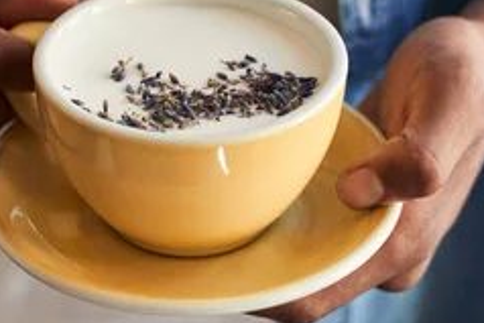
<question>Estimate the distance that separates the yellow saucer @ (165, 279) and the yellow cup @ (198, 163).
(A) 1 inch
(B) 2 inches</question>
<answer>(B)</answer>
